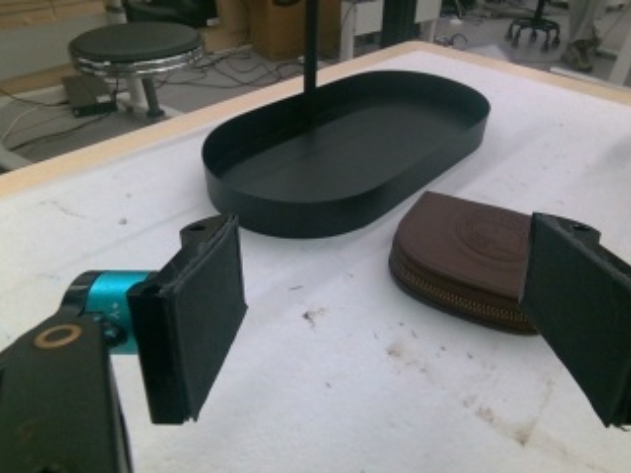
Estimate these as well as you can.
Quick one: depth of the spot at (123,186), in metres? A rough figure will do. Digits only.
0.34

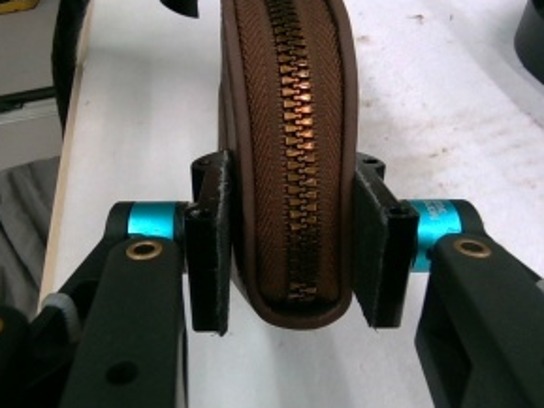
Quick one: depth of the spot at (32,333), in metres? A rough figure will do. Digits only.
0.06

